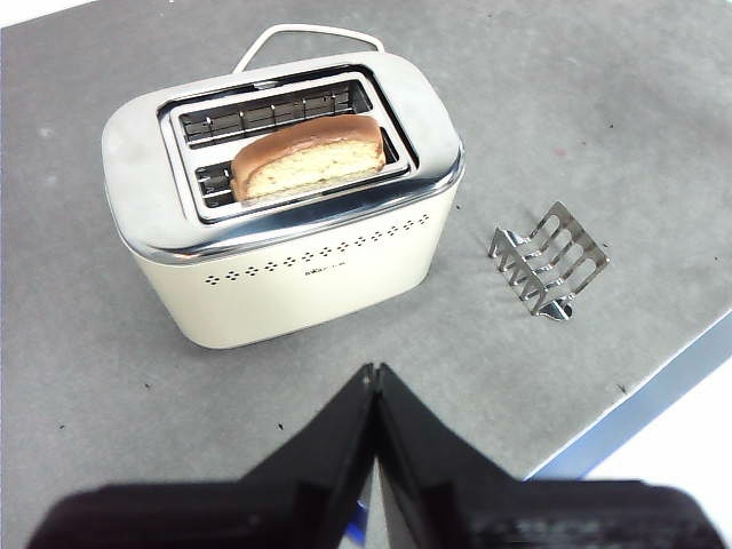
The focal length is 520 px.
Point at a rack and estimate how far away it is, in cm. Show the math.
Position in the image: (550, 260)
Edges: (516, 290), (580, 224)
Size in the image = √((580 − 516)² + (290 − 224)²) = 92 px
True size ≈ 8.9 cm
Distance from the camera = focal length × true size / size in the image = 520 × 8.9 / 92 = 50.3 cm
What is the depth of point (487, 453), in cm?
45.5
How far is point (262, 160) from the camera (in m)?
0.318
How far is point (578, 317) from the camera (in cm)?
52.6
